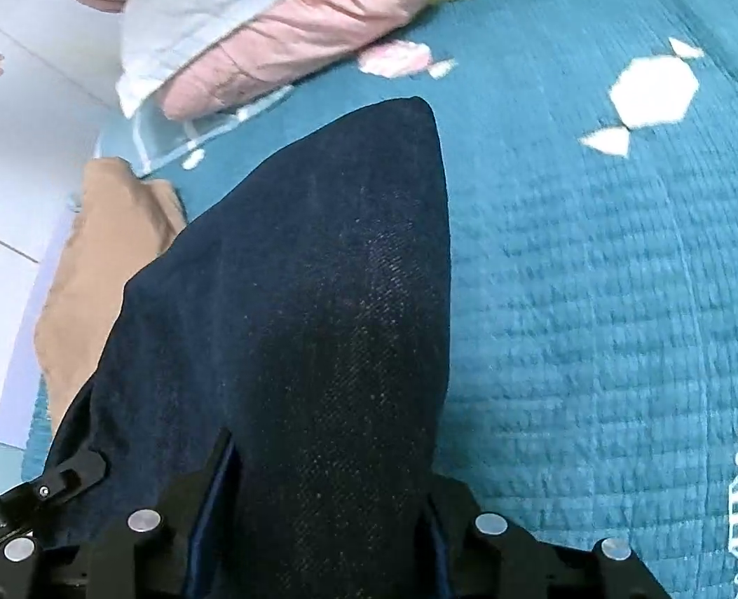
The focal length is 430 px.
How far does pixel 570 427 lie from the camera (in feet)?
0.659

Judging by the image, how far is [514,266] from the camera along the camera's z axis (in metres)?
0.261

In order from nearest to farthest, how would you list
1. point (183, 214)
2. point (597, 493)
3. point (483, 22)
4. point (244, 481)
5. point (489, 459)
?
point (244, 481) < point (597, 493) < point (489, 459) < point (483, 22) < point (183, 214)

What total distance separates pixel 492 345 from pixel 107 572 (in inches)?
8.93

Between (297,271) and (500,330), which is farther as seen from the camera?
(500,330)

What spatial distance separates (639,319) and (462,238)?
0.430ft

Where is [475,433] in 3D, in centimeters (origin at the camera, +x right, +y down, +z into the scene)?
(6.1, 7.3, 22.8)

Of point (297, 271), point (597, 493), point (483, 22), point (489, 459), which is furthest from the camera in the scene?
point (483, 22)

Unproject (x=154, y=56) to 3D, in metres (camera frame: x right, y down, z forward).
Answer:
(-0.269, -0.332, 0.454)

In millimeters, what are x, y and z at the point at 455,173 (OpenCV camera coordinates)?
(68, -97, 319)

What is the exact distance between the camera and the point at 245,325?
0.119 m

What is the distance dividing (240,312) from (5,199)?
0.755 metres

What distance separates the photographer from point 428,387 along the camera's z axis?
99 mm

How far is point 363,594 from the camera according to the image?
2.87 inches

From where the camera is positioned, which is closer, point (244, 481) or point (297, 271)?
point (244, 481)

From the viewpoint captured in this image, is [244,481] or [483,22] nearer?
[244,481]

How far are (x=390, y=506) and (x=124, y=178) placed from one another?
0.474 metres

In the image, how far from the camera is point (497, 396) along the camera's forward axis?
231mm

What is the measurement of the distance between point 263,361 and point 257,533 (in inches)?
1.71

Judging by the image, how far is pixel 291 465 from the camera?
8.9 cm

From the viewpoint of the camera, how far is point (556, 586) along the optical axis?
0.204ft

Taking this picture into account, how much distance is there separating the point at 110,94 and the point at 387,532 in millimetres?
1043

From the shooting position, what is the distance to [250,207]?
0.509ft
